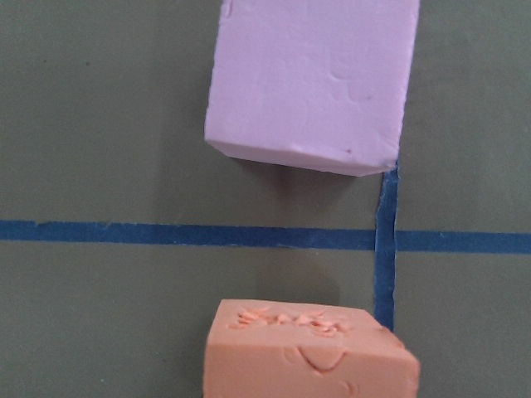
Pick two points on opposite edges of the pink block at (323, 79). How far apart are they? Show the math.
Physical span ≈ 6.3 cm
Endpoints: (214, 64), (407, 91)
Span in pixels = sqrt((407 - 214)^2 + (91 - 64)^2) = 195 px
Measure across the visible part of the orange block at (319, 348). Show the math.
Physical span ≈ 6.4 cm
Endpoints: (205, 348), (406, 348)
Span in pixels = 406 - 205 = 201 px
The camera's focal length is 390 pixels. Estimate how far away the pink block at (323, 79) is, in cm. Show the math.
Distance = focal length * physical span / span in pixels = 390 * 6.3 / 195 = 12.6 cm
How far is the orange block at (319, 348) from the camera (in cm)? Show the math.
Distance = focal length * physical span / span in pixels = 390 * 6.4 / 201 = 12.4 cm
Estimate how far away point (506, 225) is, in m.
0.180
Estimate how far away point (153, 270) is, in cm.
18.4
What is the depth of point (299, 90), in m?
0.125
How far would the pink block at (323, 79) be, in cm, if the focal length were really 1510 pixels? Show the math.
Distance = focal length * physical span / span in pixels = 1510 * 6.3 / 195 = 48.8 cm
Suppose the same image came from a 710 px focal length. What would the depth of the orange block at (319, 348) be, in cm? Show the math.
Distance = focal length * physical span / span in pixels = 710 * 6.4 / 201 = 22.6 cm
